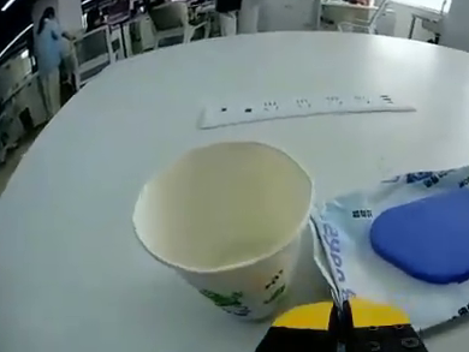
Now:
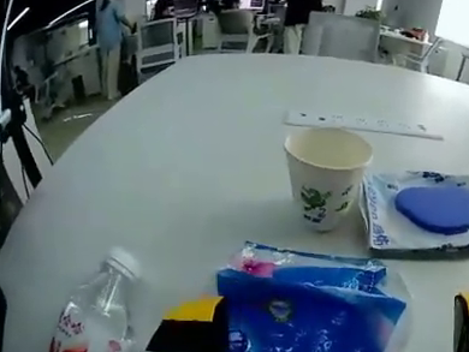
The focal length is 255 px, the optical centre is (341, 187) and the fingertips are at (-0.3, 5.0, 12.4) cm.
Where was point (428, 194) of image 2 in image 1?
[421, 214]
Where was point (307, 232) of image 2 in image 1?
[237, 322]
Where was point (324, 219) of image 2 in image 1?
[251, 312]
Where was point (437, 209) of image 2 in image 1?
[440, 242]
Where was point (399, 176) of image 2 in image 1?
[370, 191]
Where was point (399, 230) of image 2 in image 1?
[385, 291]
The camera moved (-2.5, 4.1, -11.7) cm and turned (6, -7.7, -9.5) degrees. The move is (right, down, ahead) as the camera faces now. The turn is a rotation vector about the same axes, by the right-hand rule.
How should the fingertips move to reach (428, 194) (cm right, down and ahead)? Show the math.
Same point in image 1: (421, 214)
Lens distortion: small
Without the rotation = (421, 214) rotated by (-6, 7.7, 9.5) degrees = (454, 260)
Parallax in y = 260 - 194 = 66 px
Pixels from centre = 260 - 187 = 73 px
Depth = (focal length * move down - pixels from centre * move ahead) / parallax = (255 * 4.1 - 73 * (-11.7)) / 66 = (1045.5 - (-854.1)) / 66 = 1899.6 / 66 = 28.8 cm
Right of the camera ~ 10.2 cm
Down from the camera ~ 0.7 cm
From the fingertips = (right, down, depth) - fingertips = (10.2, 0.7, 28.8) - (-0.3, 5.0, 12.4) = (10.5, -4.3, 16.4) cm
Between the fingers? no
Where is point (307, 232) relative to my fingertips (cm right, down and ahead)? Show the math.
Same point in image 1: (237, 322)
Lens distortion: too large to triangulate
Depth ~ 23.9 cm
Right of the camera = (x - centre x) * depth / focal length = (307 - 341) * 23.9 / 255 = -3.2 cm
Down from the camera = (y - centre y) * depth / focal length = (232 - 187) * 23.9 / 255 = 4.2 cm
From the fingertips = (right, down, depth) - fingertips = (-3.2, 4.2, 23.9) - (-0.3, 5.0, 12.4) = (-2.9, -0.8, 11.5) cm
Between the fingers? no
